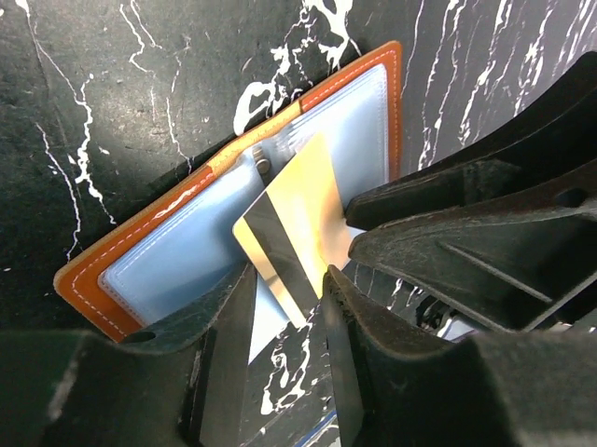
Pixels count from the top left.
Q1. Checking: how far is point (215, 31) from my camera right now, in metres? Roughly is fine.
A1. About 0.11 m

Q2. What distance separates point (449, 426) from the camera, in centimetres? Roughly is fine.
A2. About 4 cm

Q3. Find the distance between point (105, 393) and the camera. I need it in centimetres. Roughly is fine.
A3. About 4 cm

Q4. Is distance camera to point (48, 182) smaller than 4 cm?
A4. No

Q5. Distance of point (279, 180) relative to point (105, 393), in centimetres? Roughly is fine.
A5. About 10 cm

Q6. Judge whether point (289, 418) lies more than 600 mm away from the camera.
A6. No

